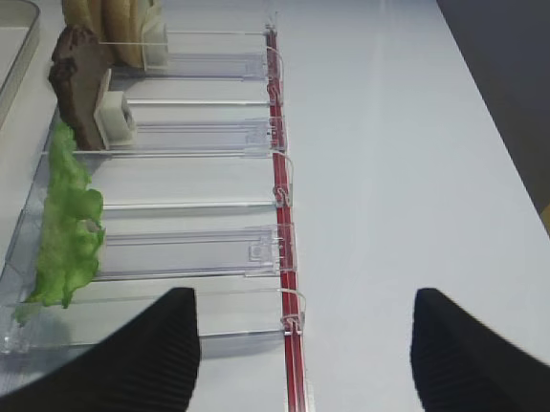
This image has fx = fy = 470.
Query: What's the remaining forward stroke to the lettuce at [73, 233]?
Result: 4.9 inches
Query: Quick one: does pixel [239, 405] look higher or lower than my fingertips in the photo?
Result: lower
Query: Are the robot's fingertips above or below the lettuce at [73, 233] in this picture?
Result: below
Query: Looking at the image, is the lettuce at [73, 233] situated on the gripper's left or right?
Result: left
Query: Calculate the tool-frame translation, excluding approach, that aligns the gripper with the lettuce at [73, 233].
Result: left by 4.7 inches, then down by 0.9 inches
